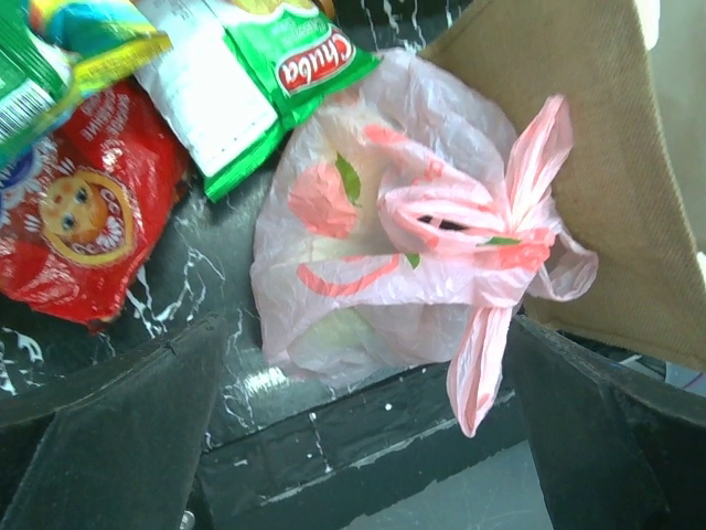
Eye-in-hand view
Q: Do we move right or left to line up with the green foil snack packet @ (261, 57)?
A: left
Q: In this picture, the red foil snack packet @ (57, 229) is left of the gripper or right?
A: left
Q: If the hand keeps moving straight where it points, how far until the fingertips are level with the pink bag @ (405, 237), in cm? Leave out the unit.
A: 13.6
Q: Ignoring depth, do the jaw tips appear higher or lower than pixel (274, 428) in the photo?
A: higher
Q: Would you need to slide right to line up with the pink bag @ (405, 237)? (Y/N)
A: Y
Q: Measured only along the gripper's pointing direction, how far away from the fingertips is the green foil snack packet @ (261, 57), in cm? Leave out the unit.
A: 26.0
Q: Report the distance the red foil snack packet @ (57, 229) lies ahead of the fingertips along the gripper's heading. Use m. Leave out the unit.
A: 0.153
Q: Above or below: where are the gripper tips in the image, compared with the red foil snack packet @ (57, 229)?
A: below
